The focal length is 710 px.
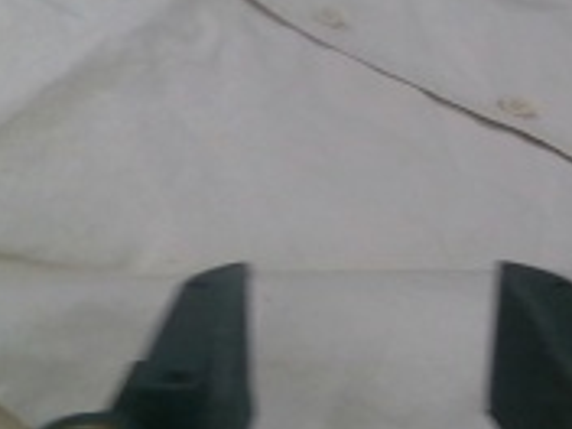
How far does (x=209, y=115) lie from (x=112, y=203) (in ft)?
0.154

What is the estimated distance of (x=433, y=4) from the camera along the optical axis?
292mm

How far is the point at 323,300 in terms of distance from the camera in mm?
173

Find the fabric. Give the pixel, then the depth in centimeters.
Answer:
(365, 359), 16.7 centimeters

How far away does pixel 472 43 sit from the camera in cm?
27.9

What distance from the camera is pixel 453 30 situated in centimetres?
28.2

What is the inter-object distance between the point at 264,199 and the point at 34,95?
0.079 meters

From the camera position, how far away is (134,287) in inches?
6.59

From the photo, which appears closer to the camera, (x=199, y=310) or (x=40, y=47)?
(x=199, y=310)

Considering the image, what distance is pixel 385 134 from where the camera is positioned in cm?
23.9

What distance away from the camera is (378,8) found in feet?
0.935

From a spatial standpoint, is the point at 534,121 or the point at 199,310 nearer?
the point at 199,310

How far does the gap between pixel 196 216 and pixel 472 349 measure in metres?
0.087

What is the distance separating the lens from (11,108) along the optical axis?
22.0 centimetres

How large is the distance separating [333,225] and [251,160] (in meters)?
0.034

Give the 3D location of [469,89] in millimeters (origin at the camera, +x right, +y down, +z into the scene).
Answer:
(67, -45, 261)

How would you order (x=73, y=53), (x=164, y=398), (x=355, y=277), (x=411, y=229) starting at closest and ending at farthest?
(x=164, y=398)
(x=355, y=277)
(x=411, y=229)
(x=73, y=53)

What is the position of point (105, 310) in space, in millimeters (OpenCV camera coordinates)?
(-41, 22, 161)
